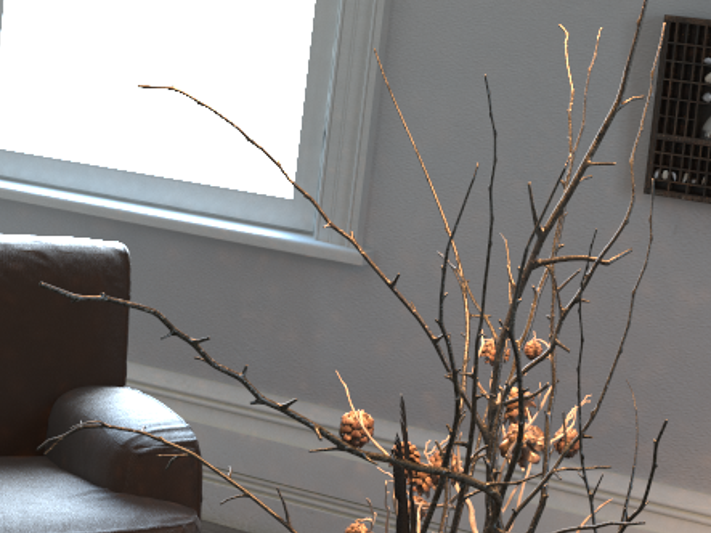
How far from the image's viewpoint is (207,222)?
3741mm

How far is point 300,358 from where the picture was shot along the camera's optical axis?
3.72m

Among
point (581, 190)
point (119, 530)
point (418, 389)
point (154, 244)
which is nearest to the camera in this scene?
point (119, 530)

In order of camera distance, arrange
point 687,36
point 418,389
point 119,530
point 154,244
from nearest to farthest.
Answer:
point 119,530 < point 687,36 < point 418,389 < point 154,244

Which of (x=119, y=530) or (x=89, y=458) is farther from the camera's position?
(x=89, y=458)

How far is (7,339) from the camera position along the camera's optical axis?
3.02 m

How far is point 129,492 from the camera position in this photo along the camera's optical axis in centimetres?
265

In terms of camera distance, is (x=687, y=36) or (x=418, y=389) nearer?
(x=687, y=36)

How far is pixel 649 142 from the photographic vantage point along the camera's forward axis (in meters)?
3.28

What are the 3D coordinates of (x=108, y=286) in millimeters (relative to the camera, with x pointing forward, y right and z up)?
(3119, -529, -40)

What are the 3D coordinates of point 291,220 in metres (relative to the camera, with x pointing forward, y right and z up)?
(3.73, -0.17, 0.12)

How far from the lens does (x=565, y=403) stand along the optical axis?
11.3 ft

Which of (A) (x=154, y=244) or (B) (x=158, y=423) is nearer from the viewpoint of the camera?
(B) (x=158, y=423)

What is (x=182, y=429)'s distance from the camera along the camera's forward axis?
2.73 m

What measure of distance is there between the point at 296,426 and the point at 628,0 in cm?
137

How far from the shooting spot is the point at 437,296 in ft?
11.6

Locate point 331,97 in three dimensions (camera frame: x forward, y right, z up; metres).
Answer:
(3.59, -0.06, 0.43)

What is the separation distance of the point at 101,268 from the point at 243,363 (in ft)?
2.51

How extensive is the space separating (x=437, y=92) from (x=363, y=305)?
0.58 meters

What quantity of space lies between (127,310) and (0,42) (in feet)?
4.18

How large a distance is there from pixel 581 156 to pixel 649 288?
13.7 inches

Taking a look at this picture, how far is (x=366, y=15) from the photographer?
3521mm

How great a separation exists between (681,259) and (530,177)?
1.35 feet
